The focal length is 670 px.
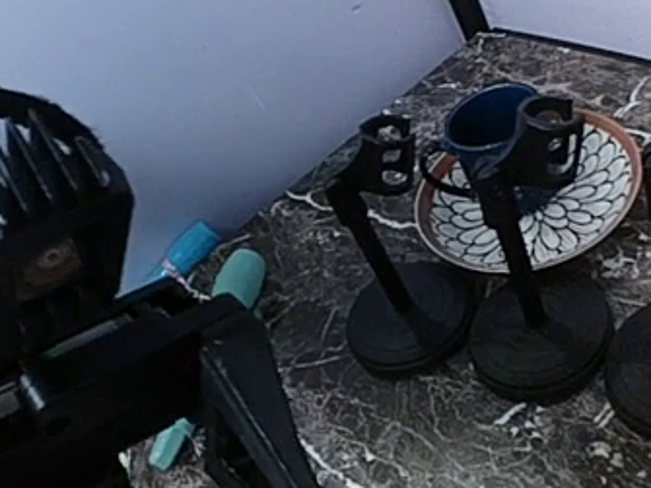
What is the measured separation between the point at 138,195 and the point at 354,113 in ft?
0.993

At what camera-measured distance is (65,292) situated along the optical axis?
148 mm

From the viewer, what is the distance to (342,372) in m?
0.551

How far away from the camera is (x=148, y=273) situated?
794 mm

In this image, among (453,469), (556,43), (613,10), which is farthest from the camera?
(556,43)

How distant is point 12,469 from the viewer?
0.176 m

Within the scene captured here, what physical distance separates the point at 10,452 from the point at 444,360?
15.09 inches

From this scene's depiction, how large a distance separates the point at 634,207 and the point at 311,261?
31.7 centimetres

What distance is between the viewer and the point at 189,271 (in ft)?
2.508

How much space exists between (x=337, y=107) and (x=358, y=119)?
0.126 feet

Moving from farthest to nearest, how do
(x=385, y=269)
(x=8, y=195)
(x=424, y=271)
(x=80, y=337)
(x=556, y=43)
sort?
(x=556, y=43)
(x=424, y=271)
(x=385, y=269)
(x=80, y=337)
(x=8, y=195)

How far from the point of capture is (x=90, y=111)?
684 mm

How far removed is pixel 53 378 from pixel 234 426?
52mm

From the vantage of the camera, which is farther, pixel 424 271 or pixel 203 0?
pixel 203 0

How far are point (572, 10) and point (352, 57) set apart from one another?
11.22 inches

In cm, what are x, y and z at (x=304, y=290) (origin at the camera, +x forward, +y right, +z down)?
(64.5, -2.1, 4.5)

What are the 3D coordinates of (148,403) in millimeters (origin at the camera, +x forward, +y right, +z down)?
(193, -53, 49)

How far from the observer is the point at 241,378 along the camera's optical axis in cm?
18.3

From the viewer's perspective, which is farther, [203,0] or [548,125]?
[203,0]

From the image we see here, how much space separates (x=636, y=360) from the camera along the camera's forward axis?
0.414 meters

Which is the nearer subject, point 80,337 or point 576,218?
point 80,337

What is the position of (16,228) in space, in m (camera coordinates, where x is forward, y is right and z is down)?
(0.113, -0.056, -0.002)

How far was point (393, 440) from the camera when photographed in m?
0.480
